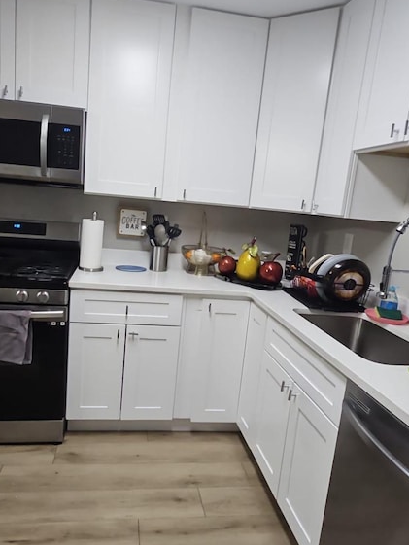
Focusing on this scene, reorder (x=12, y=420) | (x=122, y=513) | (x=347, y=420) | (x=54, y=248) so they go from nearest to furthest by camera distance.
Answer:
1. (x=347, y=420)
2. (x=122, y=513)
3. (x=12, y=420)
4. (x=54, y=248)

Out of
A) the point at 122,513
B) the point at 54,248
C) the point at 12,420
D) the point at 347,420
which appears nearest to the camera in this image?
the point at 347,420

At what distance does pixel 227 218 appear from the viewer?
292cm

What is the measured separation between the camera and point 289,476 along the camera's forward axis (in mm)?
1746

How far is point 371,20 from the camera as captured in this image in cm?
199

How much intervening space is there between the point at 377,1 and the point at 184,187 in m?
1.30

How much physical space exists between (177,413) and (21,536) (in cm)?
105

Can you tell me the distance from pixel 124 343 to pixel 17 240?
1.00 meters

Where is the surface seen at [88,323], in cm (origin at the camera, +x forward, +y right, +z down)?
(222, -65, 29)

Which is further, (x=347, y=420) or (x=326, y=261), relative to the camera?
(x=326, y=261)

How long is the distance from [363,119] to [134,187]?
50.7 inches

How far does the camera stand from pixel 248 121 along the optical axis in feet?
8.20

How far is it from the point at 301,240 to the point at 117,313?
4.29 ft

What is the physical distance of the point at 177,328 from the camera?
2.34 metres

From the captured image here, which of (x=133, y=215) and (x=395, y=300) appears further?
(x=133, y=215)

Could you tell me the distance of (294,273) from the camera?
2685 millimetres

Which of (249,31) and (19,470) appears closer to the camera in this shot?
(19,470)

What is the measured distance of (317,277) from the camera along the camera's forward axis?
2.11 m

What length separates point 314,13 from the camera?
2320mm

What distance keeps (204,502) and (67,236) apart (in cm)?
176

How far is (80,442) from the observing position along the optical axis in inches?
90.6

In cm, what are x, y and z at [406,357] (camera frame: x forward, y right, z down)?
(177, 85, 36)

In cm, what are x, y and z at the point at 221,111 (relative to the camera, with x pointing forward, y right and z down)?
(246, 9, -97)
